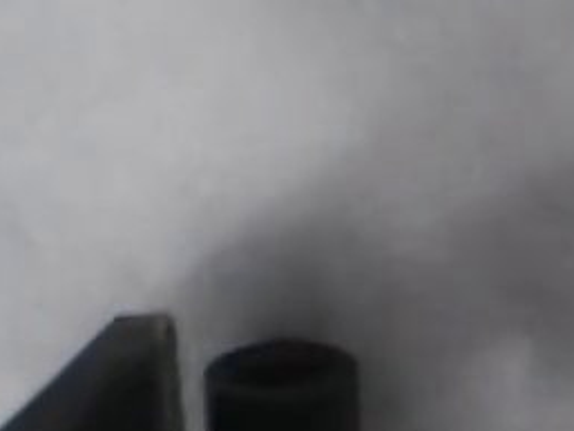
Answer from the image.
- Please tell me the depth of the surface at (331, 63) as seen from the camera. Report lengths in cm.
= 13.2
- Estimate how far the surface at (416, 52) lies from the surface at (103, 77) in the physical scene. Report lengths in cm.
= 3.8
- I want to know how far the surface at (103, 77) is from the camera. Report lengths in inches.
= 5.3
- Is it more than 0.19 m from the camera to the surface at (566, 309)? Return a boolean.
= False
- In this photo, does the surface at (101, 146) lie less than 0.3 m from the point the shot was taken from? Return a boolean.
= True
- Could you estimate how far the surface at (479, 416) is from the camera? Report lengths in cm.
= 14.2
